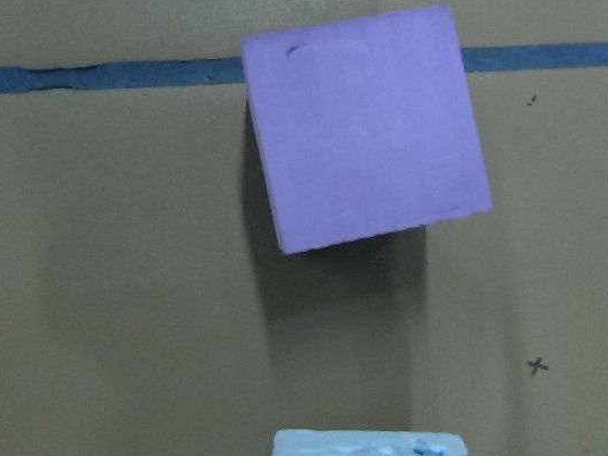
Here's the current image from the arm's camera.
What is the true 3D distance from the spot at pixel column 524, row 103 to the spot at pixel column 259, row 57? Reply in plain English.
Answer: About 12.1 cm, straight-line.
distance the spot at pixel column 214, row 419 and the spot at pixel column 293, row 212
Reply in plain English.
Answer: Roughly 9.8 cm.
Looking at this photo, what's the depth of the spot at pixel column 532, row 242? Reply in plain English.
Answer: The depth is 20.9 cm.
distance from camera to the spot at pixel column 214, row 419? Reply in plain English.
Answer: 19.8 cm or so.
